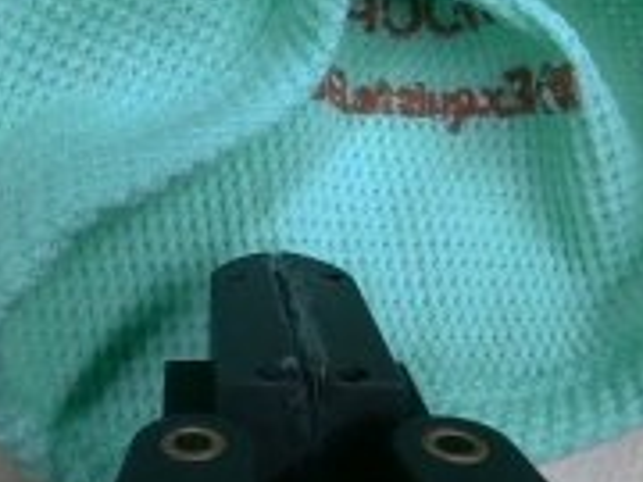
- For this image, determine the depth of point (476, 141).
[a] 21.2cm
[b] 11.4cm
- [b] 11.4cm
- Camera-wise, point (144, 290) or point (609, 451), which is closer?
[a] point (609, 451)
[b] point (144, 290)
- [b] point (144, 290)
- Range to point (105, 66)?
[a] 9.8cm
[b] 20.4cm
- [a] 9.8cm
- What's the distance from my viewpoint to point (591, 144)?
[a] 7.6cm
[b] 11.1cm
- [b] 11.1cm
- What depth does the camera see point (16, 130) at?
[a] 9.4cm
[b] 20.1cm
- [a] 9.4cm
